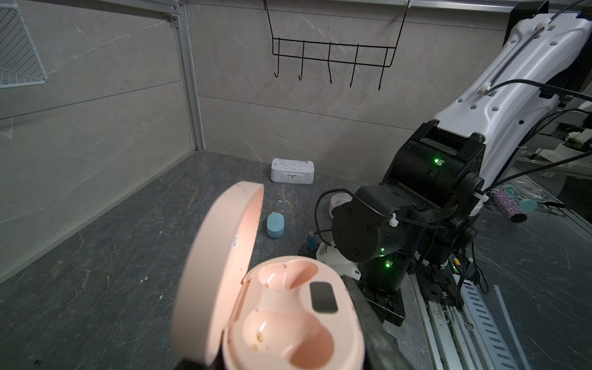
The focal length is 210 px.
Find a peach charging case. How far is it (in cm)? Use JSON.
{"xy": [251, 311], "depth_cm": 6.6}
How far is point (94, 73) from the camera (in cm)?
46.2
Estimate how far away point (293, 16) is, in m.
0.593
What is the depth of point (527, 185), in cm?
78.3
